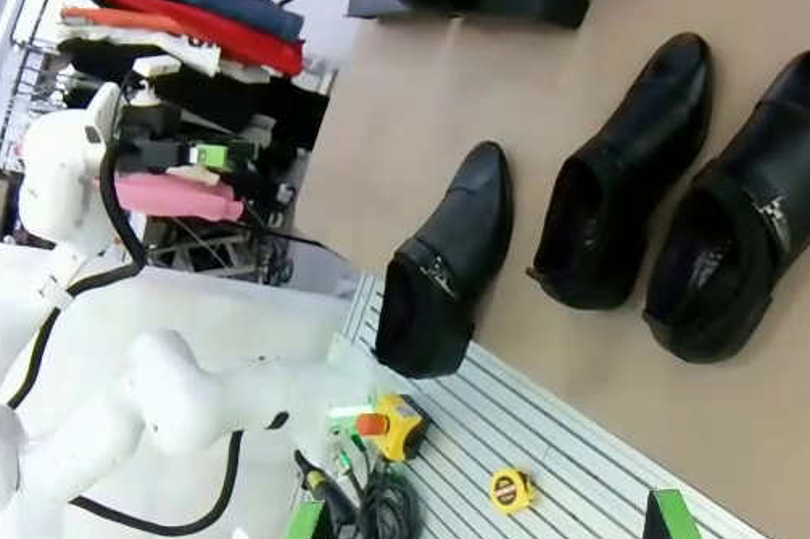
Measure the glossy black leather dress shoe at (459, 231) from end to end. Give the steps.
Actual size: about 27.0 cm
Edges: (401, 372), (495, 145)
Size in the image = sqrt((495 - 401)^2 + (372 - 145)^2) = 246 px
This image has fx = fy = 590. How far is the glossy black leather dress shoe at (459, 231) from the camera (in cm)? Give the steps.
Distance from the camera = focal length * actual size / size in the image = 590 * 27.0 / 246 = 64.8 cm
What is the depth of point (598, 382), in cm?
54.0
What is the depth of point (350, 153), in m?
0.891
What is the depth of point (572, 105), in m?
0.586
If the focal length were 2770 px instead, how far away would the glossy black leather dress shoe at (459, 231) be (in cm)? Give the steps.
Distance from the camera = focal length * actual size / size in the image = 2770 * 27.0 / 246 = 304.0 cm
